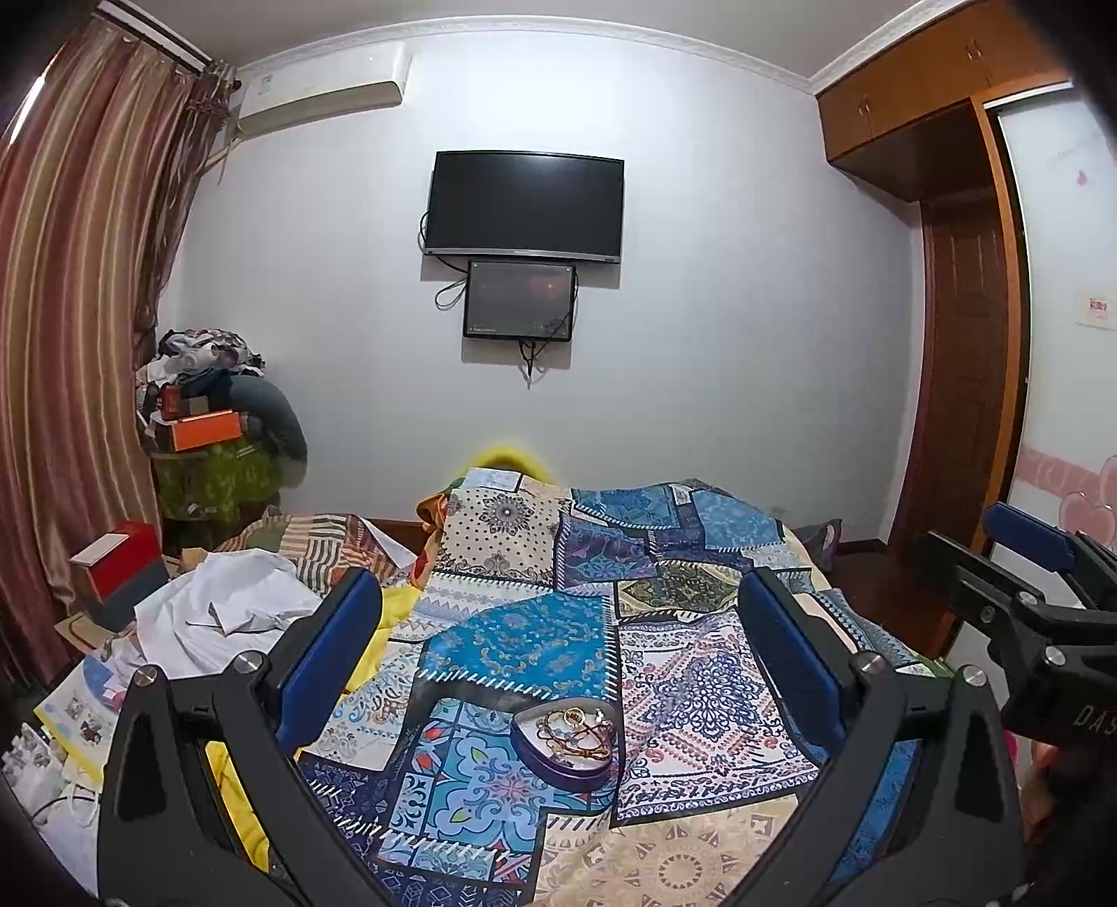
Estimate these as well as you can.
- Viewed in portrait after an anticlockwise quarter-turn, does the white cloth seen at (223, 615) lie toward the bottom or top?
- bottom
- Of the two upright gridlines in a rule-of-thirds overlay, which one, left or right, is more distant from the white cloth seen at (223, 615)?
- right
